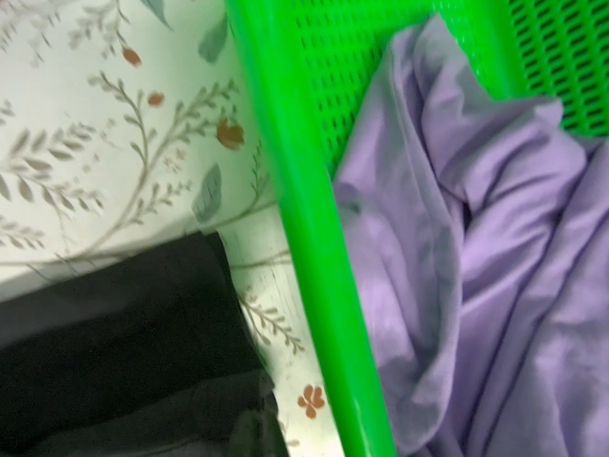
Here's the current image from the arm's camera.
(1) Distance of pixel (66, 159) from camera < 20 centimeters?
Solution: yes
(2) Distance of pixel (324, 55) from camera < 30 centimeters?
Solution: yes
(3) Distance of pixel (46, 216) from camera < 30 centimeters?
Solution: yes
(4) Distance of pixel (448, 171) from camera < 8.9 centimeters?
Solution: no
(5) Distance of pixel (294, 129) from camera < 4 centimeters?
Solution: no
